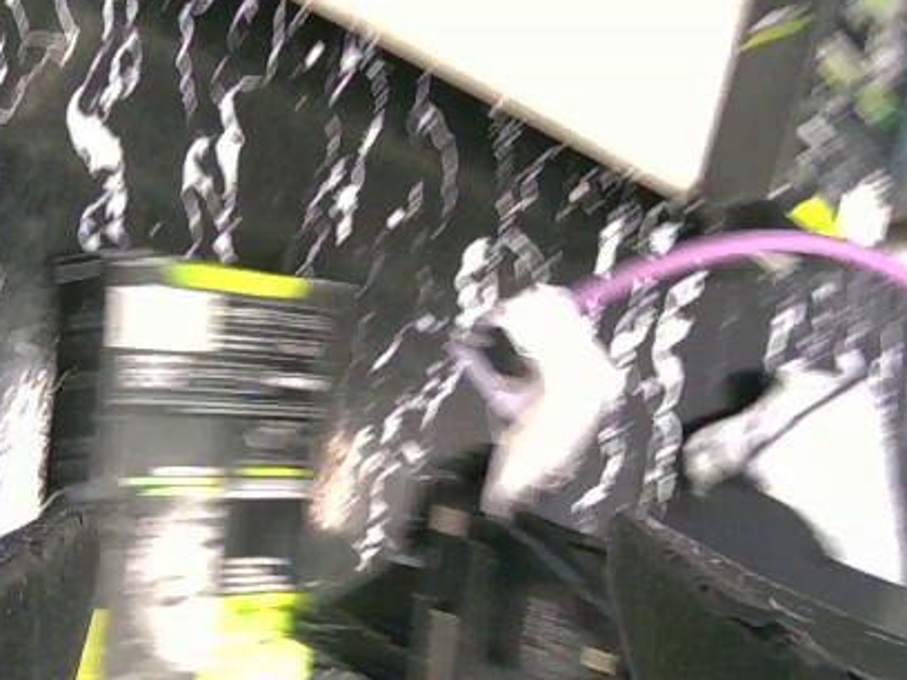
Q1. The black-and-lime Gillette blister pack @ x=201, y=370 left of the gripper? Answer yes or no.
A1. yes

